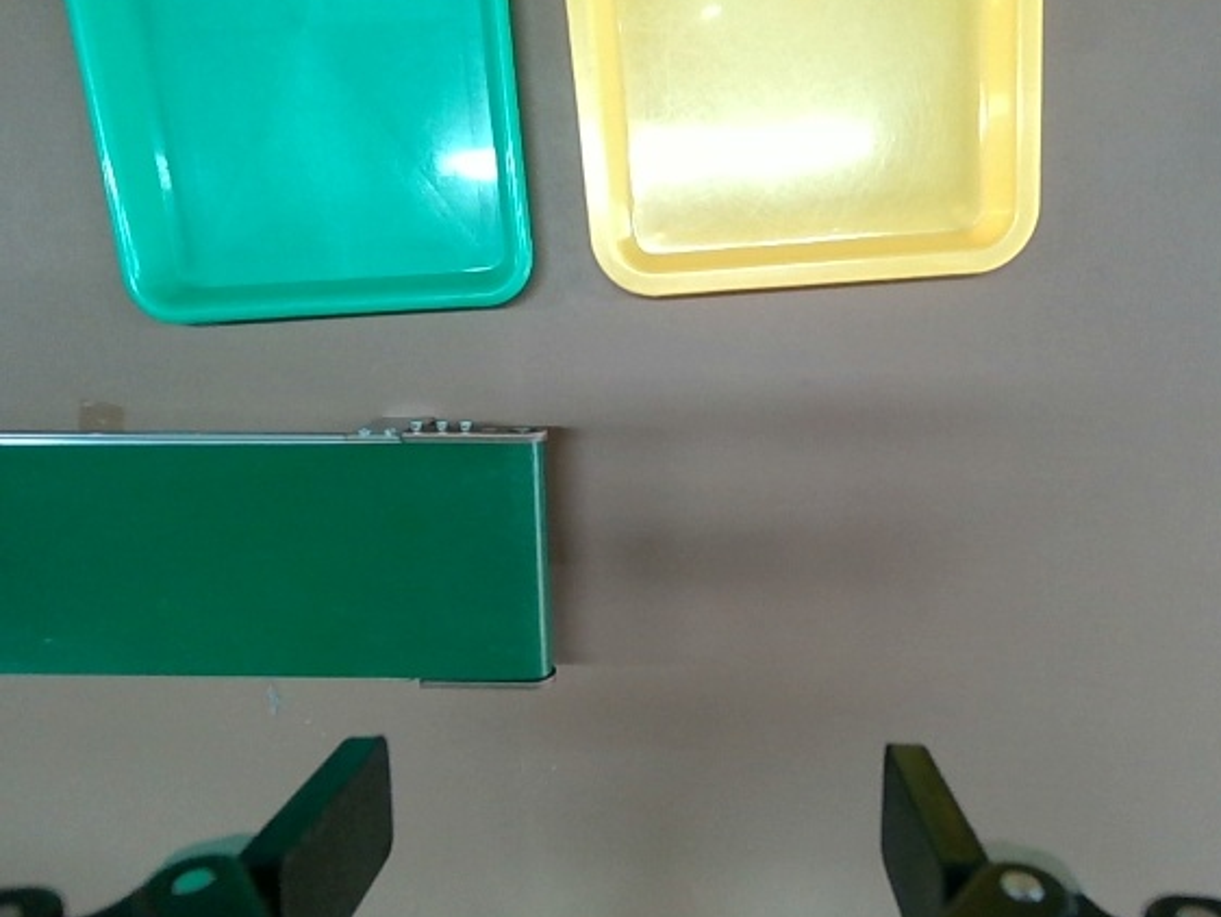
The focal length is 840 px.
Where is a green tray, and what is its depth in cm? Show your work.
Position in the image: (300, 94)
Endpoints: (94, 130), (515, 105)
Size in the image = sqrt((515 - 94)**2 + (130 - 105)**2) = 422 px
Real size ~ 25.0 cm
Depth = focal length * real size / size in the image = 840 * 25.0 / 422 = 49.8 cm
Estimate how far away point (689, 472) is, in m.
0.555
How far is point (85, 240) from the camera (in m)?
0.529
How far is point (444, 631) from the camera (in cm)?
51.1
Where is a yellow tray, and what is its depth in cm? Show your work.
Position in the image: (809, 105)
Endpoints: (581, 114), (1039, 114)
Size in the image = 1039 - 581 = 458 px
Real size ~ 26.8 cm
Depth = focal length * real size / size in the image = 840 * 26.8 / 458 = 49.2 cm
